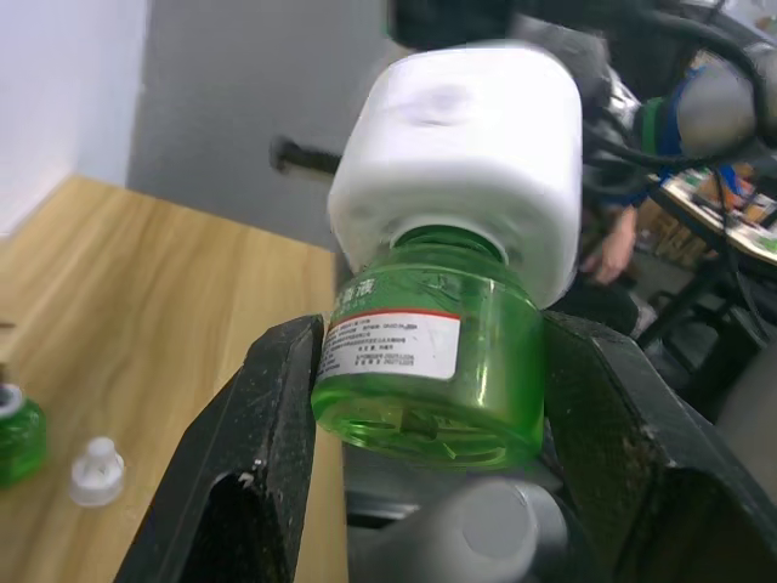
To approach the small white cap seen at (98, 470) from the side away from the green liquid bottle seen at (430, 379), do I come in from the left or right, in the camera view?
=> left
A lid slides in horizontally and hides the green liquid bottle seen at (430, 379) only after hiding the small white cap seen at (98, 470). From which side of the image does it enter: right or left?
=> left
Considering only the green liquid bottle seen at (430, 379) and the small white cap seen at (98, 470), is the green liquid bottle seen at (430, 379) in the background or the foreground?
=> the foreground
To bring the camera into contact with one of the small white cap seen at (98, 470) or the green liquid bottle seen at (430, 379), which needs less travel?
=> the green liquid bottle
